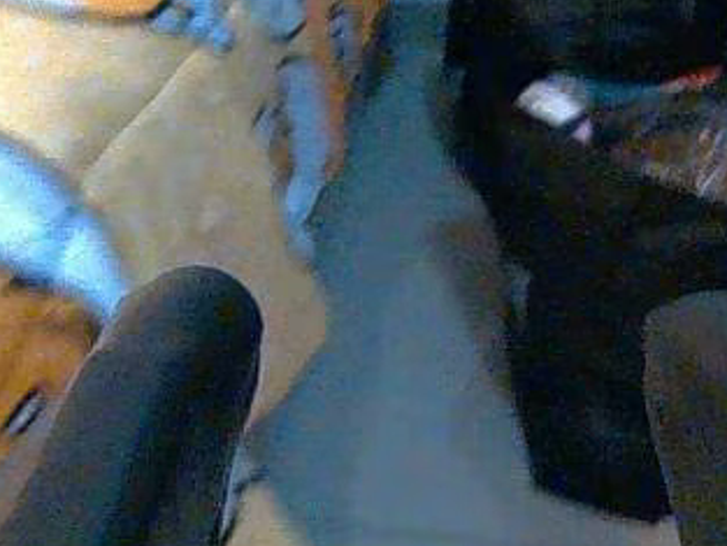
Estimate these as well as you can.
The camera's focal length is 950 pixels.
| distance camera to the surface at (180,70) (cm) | 50 |
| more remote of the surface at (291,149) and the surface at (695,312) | surface at (291,149) |
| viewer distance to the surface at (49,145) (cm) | 41 |
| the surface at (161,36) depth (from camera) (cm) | 50 |
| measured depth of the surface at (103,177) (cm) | 42 |
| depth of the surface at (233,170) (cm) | 53 |
